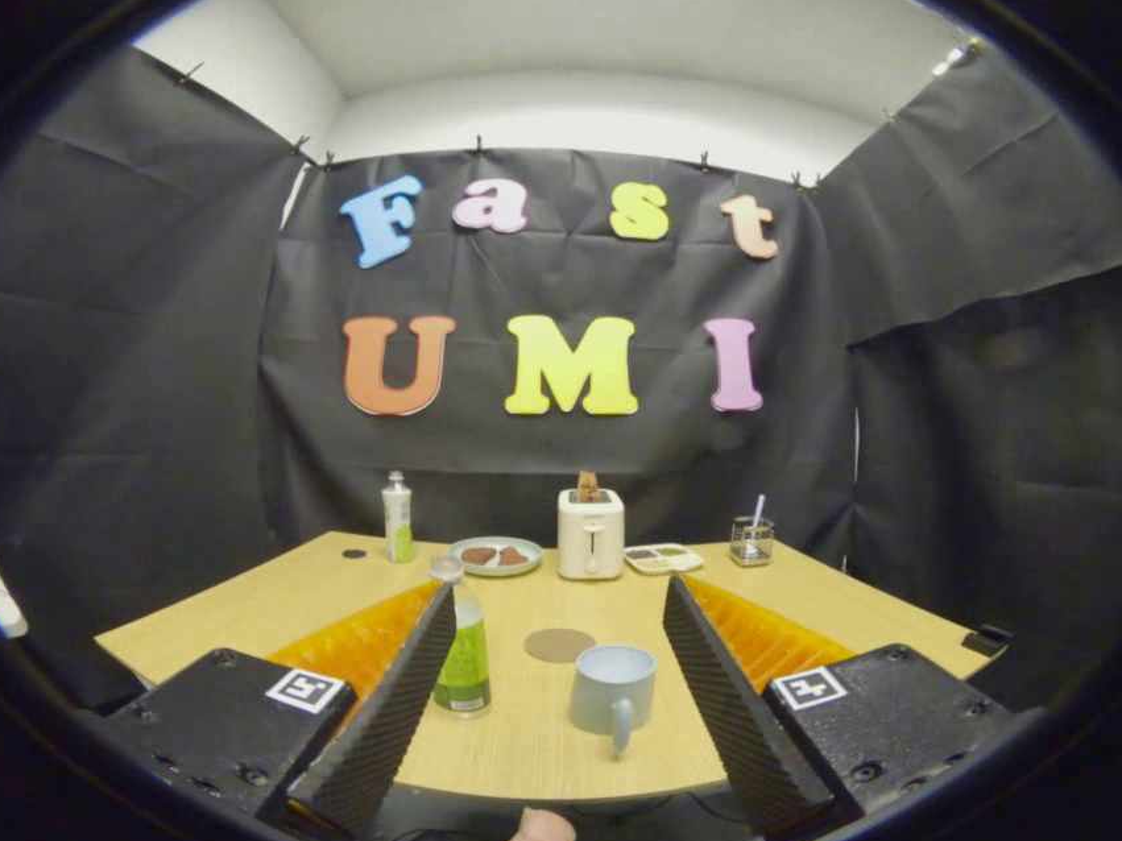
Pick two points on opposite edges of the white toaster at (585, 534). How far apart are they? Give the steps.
Physical size ~ 12.1 cm
Opposite edges: (558, 534), (624, 534)
Apparent size = 624 - 558 = 66 px
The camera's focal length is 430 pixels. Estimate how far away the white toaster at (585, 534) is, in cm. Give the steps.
Distance from the camera = focal length * physical size / apparent size = 430 * 12.1 / 66 = 78.8 cm
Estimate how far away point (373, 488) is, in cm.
101.3
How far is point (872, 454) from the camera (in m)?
1.004
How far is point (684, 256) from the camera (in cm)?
112.9
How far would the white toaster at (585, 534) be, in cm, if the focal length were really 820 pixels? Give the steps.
Distance from the camera = focal length * physical size / apparent size = 820 * 12.1 / 66 = 150.3 cm
